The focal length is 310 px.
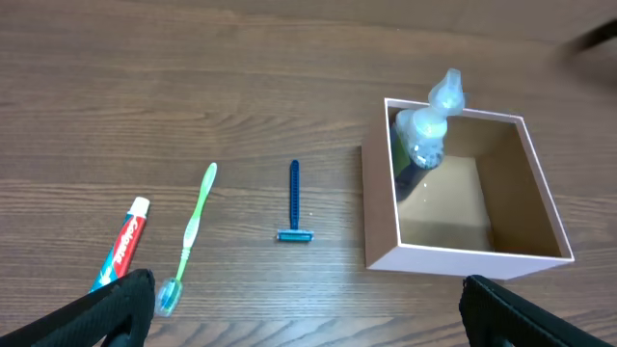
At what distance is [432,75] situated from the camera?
0.57 m

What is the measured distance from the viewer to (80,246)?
34.9 cm

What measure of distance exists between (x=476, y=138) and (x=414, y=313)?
0.830 ft

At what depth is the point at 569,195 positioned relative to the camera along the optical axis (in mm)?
480

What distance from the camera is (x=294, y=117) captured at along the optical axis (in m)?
0.48

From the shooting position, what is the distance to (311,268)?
372 millimetres

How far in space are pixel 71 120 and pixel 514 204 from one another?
0.60 m

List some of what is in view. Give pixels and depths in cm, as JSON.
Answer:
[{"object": "toothpaste tube", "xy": [121, 248], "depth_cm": 33.7}]

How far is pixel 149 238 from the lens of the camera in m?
0.36

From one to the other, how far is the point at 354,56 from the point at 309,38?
8.9cm

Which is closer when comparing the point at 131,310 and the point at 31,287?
the point at 131,310

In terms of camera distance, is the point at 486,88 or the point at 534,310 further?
the point at 486,88

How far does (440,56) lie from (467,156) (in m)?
0.23

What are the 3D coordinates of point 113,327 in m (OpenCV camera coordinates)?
(-0.049, 0.038, 0.076)

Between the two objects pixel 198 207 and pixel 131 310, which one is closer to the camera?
pixel 131 310

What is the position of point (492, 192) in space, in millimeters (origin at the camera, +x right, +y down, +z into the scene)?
(258, 25, 440)

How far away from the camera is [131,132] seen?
1.402ft

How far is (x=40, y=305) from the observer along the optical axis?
1.037ft
